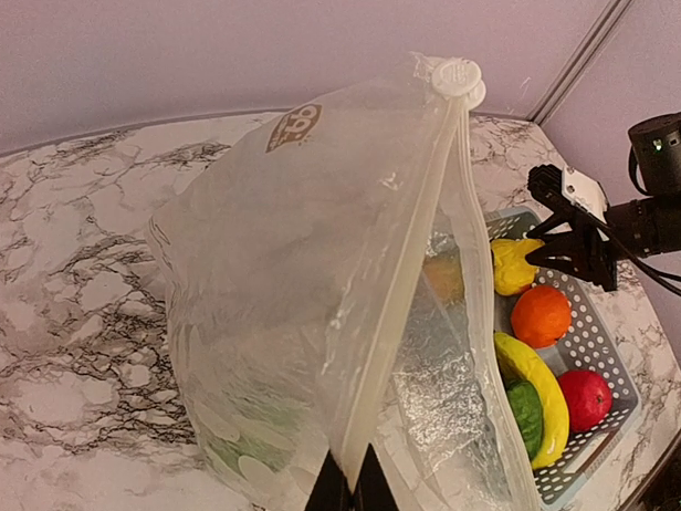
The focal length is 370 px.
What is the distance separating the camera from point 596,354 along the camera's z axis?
36.8 centimetres

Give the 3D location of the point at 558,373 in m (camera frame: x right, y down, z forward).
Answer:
(0.277, 0.149, 0.402)

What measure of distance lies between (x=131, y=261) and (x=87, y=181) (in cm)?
14.0

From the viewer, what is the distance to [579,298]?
0.384 metres

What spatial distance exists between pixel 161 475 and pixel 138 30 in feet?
1.597

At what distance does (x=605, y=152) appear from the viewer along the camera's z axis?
63.1cm

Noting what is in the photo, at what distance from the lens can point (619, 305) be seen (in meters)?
0.510

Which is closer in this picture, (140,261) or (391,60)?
(140,261)

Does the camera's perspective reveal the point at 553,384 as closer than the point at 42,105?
Yes

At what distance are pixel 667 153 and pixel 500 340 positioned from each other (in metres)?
0.246

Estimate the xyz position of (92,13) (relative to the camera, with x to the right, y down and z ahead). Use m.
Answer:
(-0.295, -0.287, 0.312)

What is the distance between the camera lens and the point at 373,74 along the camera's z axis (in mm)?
549

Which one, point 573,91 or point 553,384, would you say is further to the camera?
point 573,91

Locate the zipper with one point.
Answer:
(404, 278)

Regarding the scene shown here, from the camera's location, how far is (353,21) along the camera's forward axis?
0.458 metres

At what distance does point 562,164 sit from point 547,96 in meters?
0.171

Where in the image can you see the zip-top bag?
(285, 278)

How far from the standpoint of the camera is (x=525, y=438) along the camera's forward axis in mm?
295

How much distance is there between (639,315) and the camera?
515 millimetres
